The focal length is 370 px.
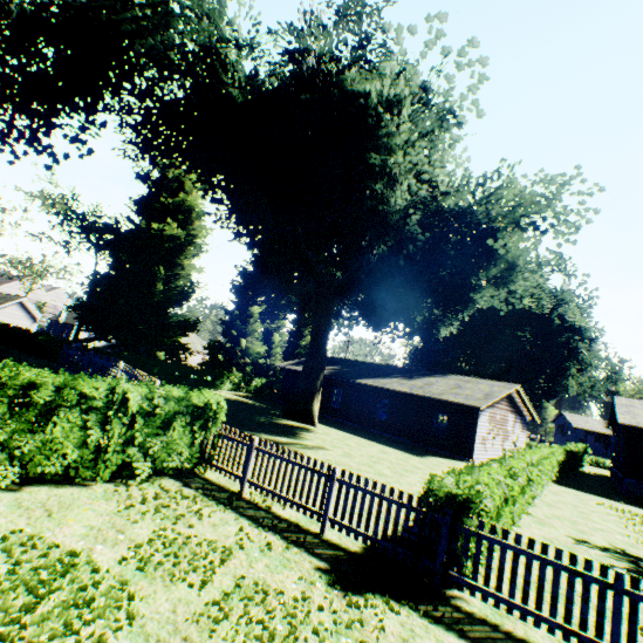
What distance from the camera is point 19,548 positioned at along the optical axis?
5545 millimetres

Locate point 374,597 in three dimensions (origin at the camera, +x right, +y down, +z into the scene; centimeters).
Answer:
(85, 439, 604)

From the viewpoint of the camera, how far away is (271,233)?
2834cm

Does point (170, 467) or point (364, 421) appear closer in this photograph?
point (170, 467)

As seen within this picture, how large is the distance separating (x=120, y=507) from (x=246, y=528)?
244cm

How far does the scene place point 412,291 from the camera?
23.7 meters

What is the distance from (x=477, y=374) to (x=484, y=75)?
35.6 m

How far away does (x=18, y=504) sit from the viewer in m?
6.82

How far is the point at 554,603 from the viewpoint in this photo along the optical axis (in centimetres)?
571

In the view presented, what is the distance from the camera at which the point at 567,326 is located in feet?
125

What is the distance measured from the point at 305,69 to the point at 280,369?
34442mm

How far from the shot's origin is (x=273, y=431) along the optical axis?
19988 mm

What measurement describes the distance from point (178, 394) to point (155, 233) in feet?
114

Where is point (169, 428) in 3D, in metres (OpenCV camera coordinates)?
(-4.03, 2.82, 10.24)

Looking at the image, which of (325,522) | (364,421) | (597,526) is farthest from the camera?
(364,421)

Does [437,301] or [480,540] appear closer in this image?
[480,540]

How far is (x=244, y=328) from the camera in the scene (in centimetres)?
4220

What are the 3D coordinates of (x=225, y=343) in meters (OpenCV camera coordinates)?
(-10.25, 2.36, 40.94)

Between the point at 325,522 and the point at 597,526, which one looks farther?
the point at 597,526

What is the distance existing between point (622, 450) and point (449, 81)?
27.4 meters

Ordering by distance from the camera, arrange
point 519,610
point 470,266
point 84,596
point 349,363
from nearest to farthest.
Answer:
1. point 84,596
2. point 519,610
3. point 470,266
4. point 349,363

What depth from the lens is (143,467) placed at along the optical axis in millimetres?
8822

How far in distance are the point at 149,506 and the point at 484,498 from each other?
6472mm
